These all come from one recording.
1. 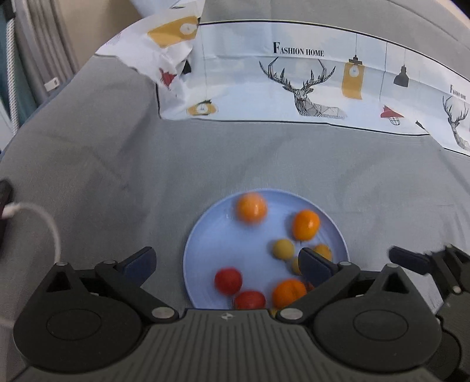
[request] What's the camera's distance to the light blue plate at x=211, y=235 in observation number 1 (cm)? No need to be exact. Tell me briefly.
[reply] 26 centimeters or so.
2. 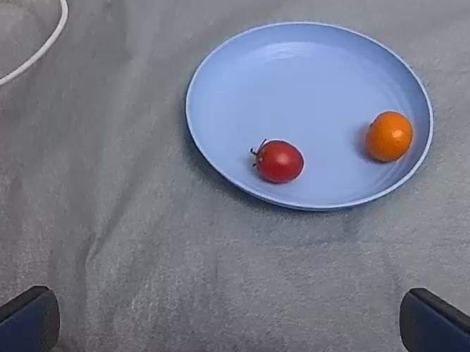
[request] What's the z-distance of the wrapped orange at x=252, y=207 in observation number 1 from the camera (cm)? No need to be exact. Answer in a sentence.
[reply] The depth is 27 centimeters.
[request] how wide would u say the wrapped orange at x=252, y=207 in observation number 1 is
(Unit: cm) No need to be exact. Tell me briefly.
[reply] Somewhere near 4 centimeters.
